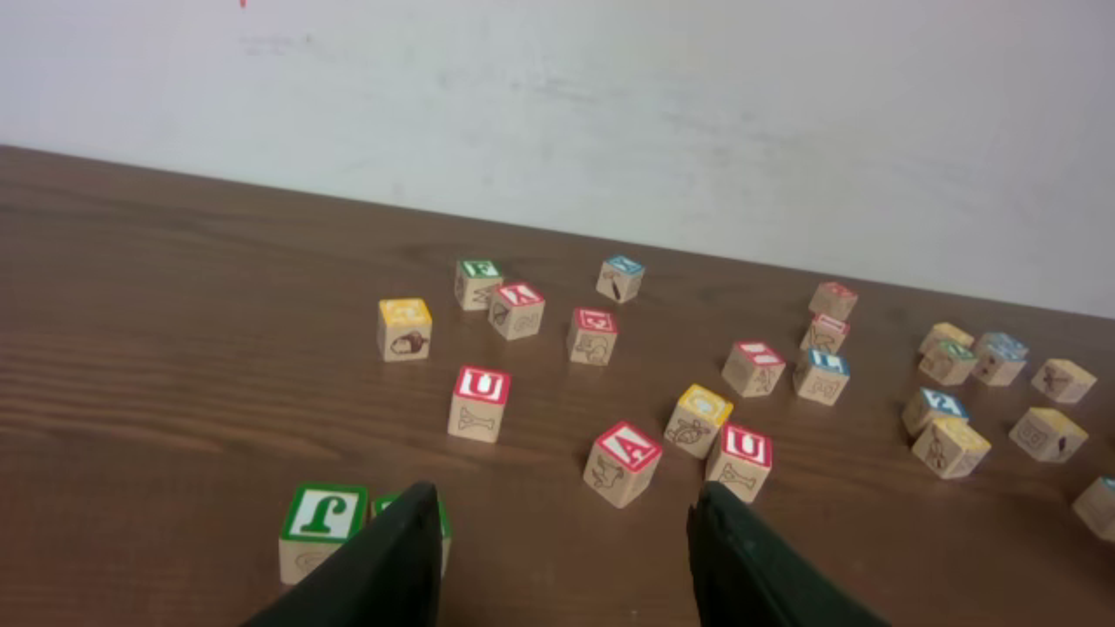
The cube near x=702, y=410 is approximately 30 millimeters in width.
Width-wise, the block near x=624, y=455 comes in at 38 millimeters.
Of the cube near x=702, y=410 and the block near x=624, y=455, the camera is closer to the block.
